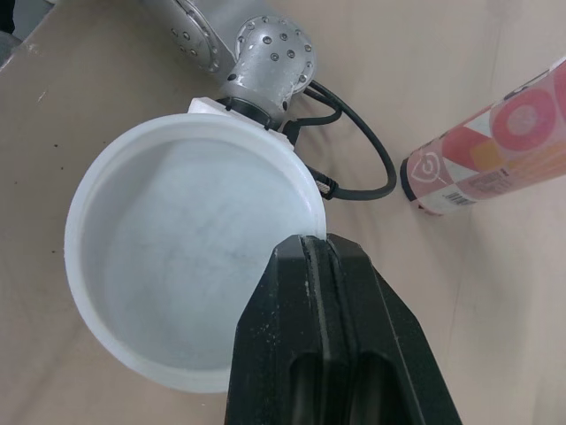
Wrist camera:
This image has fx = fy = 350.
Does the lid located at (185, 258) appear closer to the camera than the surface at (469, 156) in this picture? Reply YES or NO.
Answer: YES
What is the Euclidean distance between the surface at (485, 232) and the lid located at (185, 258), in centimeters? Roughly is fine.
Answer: 32 centimeters
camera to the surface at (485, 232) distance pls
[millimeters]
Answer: 333 millimeters
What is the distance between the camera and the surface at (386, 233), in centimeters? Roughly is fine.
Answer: 29 centimeters
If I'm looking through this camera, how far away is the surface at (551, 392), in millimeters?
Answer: 313 millimeters
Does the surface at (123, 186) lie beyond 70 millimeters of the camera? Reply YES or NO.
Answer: YES
